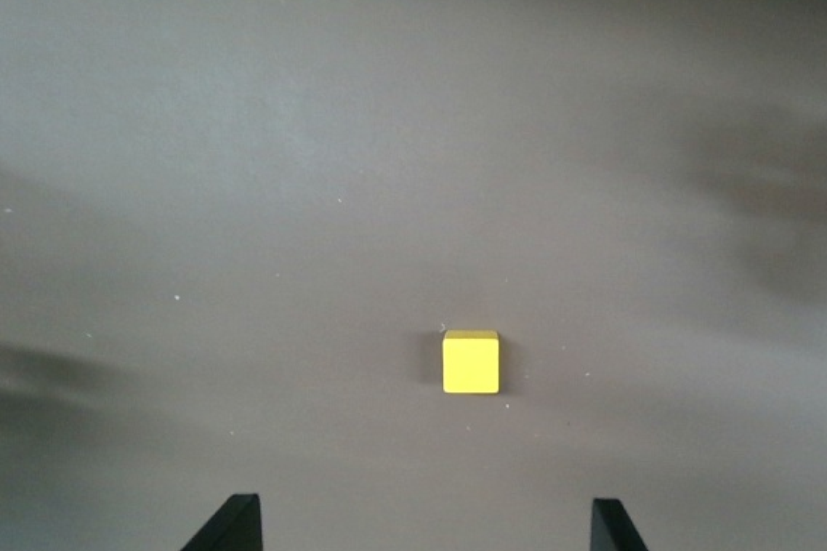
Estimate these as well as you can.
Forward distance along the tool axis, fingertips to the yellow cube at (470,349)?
Estimated 337 mm.

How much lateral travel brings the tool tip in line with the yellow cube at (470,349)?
Around 15 mm right.

